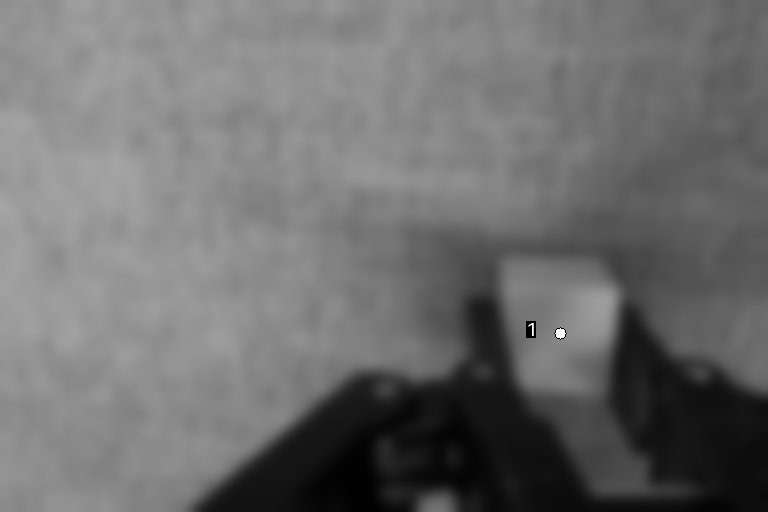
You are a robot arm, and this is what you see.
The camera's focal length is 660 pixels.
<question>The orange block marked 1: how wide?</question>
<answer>2.5 cm.</answer>
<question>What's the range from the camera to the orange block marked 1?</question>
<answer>14.6 cm.</answer>
